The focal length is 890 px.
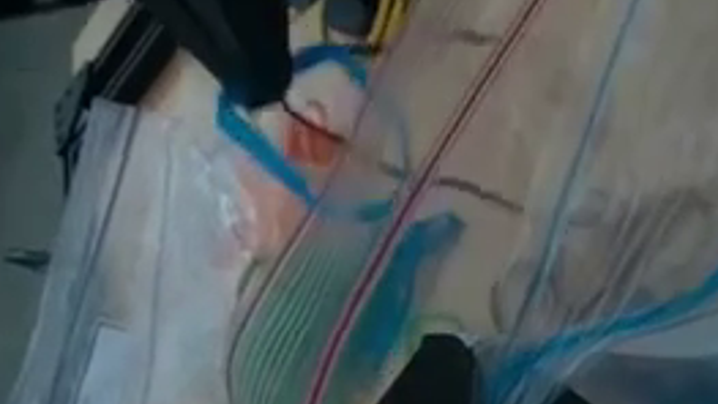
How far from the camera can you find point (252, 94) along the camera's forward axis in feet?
0.777

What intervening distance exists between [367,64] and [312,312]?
14.1 centimetres

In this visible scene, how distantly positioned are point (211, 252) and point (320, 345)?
0.316ft

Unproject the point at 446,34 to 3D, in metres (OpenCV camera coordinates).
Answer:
(0.043, -0.082, 0.432)

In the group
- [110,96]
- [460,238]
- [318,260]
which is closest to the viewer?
[460,238]

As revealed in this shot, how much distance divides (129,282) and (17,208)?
281.7cm

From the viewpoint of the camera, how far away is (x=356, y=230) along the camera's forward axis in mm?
424

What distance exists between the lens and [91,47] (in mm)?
782

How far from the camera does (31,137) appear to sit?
3177 mm

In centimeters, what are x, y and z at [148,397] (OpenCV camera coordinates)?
(-9.8, 9.2, 41.8)

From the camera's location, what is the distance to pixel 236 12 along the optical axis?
0.761 ft

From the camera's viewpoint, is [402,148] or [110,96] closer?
[402,148]

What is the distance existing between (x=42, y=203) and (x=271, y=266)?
2.638 m

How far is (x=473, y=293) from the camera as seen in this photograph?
1.210ft

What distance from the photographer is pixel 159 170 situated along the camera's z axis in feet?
1.492

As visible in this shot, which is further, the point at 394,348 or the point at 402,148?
the point at 402,148

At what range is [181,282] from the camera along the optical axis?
0.467 meters
